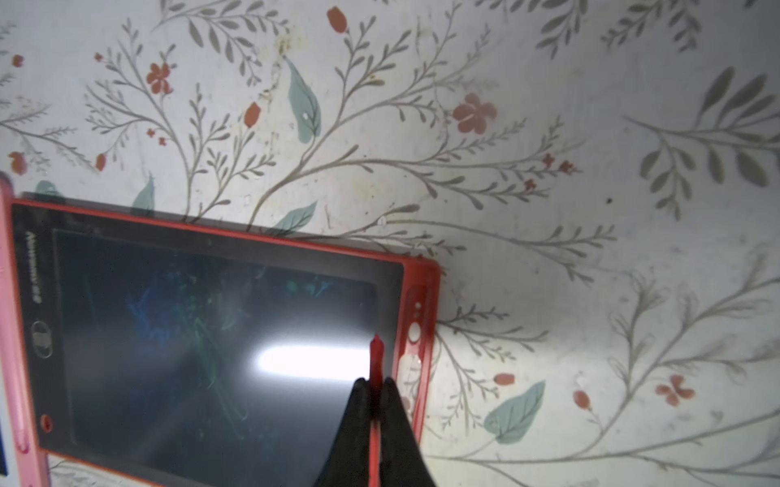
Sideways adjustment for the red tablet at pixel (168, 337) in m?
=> left 0.108
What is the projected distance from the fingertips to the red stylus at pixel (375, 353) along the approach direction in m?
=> 0.009
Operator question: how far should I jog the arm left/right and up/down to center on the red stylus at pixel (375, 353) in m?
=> left 0.001; up 0.009
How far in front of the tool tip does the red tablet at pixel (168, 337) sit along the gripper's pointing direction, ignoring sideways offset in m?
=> 0.041
